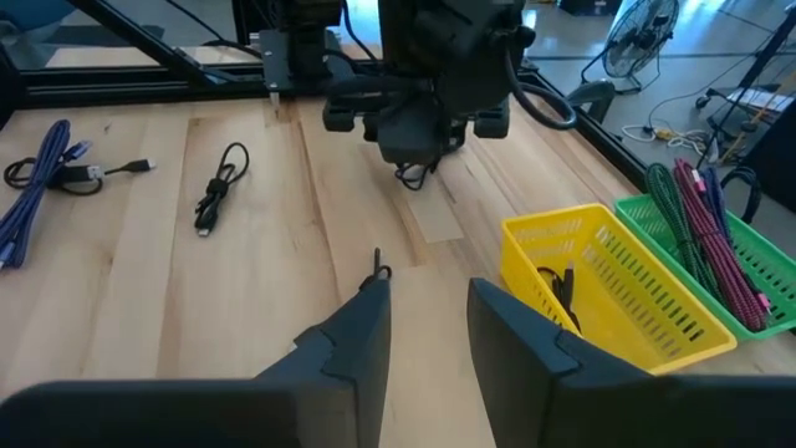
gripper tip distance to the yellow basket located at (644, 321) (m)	0.310
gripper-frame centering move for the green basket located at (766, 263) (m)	0.323 to the right and 0.101 down
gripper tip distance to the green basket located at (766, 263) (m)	0.409
